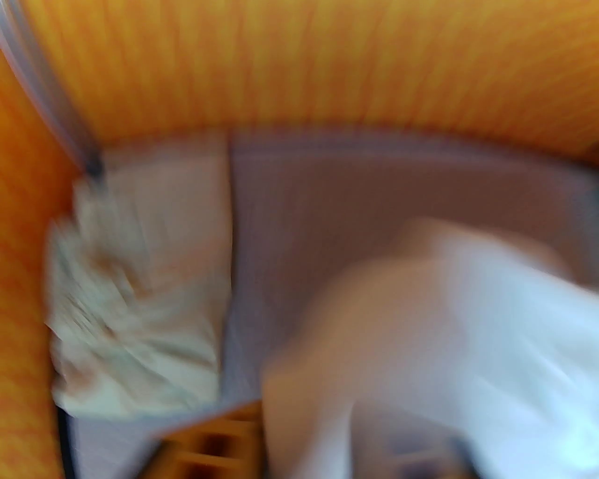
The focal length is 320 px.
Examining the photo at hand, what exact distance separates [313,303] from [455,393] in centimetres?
18.3

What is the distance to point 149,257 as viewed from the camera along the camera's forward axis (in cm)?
31.8

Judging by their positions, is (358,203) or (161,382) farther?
(358,203)

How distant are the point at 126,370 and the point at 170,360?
0.061 meters

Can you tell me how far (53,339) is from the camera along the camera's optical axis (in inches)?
11.90

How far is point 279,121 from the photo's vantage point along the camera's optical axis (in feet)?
1.383

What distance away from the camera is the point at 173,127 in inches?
16.27

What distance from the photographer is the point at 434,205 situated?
378mm

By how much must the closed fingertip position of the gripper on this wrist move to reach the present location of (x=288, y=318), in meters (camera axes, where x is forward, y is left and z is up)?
(0.235, 0.006, -0.029)

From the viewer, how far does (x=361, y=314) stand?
321 millimetres

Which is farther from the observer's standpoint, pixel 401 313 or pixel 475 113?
pixel 475 113

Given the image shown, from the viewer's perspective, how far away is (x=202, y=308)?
290mm

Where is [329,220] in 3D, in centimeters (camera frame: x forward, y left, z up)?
(37.1, -3.6, 3.3)

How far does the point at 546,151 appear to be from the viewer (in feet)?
1.404

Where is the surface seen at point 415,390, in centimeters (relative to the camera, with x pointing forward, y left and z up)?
(27.7, -11.8, -14.4)

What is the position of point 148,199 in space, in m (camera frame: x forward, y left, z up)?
(0.340, 0.180, 0.058)

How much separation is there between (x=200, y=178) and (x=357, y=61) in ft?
0.819

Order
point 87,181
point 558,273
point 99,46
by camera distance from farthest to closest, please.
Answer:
point 87,181 → point 558,273 → point 99,46

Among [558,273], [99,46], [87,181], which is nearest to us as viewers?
[99,46]

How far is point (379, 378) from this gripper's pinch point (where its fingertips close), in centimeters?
23.5

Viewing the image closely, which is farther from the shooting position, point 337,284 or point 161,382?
point 337,284

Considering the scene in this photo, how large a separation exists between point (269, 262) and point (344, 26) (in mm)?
284

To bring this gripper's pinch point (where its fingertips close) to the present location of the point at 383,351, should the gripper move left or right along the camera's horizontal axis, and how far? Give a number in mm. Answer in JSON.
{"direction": "right", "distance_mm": 92}

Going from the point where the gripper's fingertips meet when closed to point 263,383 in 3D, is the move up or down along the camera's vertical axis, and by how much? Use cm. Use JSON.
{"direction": "down", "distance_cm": 9.3}

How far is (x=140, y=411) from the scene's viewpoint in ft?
0.870

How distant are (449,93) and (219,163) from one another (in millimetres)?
336

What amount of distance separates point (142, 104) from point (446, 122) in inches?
17.66
